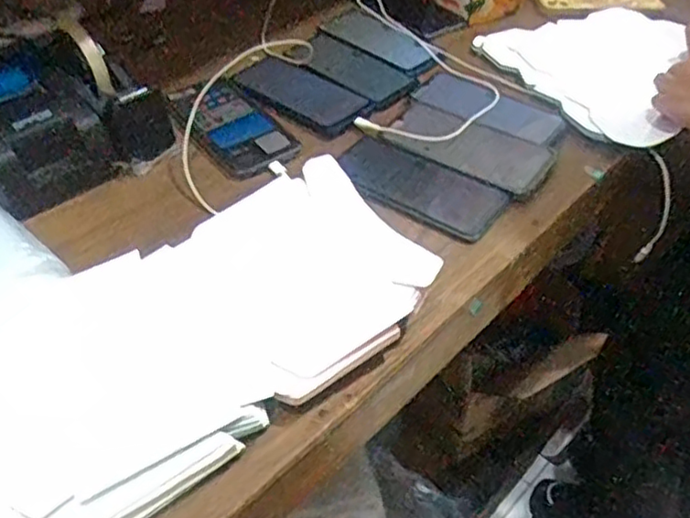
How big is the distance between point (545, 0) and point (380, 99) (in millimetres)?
338

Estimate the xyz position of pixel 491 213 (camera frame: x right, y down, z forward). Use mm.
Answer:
(130, -40, 590)

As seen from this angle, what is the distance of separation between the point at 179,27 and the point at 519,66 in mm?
419

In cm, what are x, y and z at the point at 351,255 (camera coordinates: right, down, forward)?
(0.5, -0.2, 51.0)

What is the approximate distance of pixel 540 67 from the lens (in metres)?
0.766

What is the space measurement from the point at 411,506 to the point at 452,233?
1.477 feet

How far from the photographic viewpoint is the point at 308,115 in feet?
2.317

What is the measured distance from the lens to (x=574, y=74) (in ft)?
2.415

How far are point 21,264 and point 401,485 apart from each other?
57.3 centimetres

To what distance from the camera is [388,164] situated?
638mm

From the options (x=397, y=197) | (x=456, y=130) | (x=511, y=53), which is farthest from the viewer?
(x=511, y=53)

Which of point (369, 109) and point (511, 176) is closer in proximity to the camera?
point (511, 176)

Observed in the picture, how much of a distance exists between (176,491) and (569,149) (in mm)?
476

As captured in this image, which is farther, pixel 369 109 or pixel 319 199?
pixel 369 109

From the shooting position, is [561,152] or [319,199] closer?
[319,199]

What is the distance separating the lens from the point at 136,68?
823 mm

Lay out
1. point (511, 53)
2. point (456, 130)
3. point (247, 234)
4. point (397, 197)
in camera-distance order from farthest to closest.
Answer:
point (511, 53), point (456, 130), point (397, 197), point (247, 234)

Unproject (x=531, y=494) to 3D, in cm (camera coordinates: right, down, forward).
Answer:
(32.0, 40.4, 114.7)

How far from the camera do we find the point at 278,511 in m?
0.804

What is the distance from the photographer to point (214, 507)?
0.398 metres

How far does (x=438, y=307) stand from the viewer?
52.4cm

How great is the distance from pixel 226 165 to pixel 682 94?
0.444 metres

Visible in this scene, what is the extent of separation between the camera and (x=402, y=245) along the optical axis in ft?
1.642
